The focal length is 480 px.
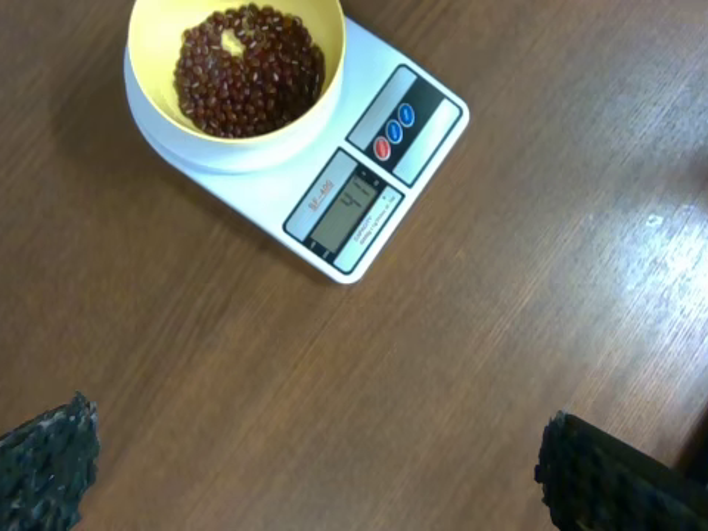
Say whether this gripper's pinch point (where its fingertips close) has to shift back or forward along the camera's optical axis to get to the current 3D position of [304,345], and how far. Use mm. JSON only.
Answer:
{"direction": "forward", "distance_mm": 232}

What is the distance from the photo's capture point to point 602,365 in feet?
1.117

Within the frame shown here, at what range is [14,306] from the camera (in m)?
0.317

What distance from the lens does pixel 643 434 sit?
0.338 meters

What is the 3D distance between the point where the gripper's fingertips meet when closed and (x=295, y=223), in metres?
0.229

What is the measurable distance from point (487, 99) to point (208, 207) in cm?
21.6

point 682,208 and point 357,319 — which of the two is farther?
point 682,208

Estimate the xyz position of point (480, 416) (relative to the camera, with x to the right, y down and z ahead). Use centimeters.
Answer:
(8.5, 10.3, 33.1)

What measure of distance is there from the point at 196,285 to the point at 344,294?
10.2cm

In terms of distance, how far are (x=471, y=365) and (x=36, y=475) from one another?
294mm

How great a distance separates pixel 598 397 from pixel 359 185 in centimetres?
22.0

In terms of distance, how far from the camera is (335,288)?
0.333 meters

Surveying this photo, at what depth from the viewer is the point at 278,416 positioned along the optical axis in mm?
321

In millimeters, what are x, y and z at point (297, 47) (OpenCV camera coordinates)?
(-36, -135, 296)

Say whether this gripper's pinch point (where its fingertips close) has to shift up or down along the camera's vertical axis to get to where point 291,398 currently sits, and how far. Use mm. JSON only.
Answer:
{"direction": "down", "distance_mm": 57}

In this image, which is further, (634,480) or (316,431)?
(316,431)

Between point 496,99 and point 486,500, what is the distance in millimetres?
281

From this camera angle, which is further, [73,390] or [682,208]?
[682,208]

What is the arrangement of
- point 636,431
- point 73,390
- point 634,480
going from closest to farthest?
point 634,480
point 73,390
point 636,431

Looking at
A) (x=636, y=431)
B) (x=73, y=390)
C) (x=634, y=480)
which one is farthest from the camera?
(x=636, y=431)

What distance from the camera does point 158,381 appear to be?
12.53 inches

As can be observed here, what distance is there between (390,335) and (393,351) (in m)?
0.011

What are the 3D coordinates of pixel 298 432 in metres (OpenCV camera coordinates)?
(-0.038, 0.113, 0.321)

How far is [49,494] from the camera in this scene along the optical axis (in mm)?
78

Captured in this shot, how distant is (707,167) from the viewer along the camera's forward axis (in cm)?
36.0

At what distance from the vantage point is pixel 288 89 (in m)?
0.294

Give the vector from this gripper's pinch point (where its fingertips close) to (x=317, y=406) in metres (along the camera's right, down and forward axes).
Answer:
(-0.018, 0.062, 0.229)
